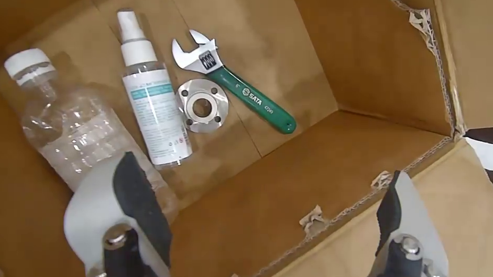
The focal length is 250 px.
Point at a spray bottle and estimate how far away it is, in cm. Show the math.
Pixel: (152, 102)
Edge pixels: (122, 11), (175, 165)
Apparent span = sqrt((175 - 122)^2 + (165 - 11)^2) = 163 px
Real span ≈ 14.4 cm
Depth = focal length * real span / apparent span = 250 * 14.4 / 163 = 22.1 cm
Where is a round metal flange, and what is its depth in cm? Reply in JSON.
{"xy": [203, 106], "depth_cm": 26.5}
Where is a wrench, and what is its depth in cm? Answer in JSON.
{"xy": [234, 87], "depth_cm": 26.0}
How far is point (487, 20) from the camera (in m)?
0.128
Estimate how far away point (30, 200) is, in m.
0.184
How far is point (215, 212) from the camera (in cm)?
25.4
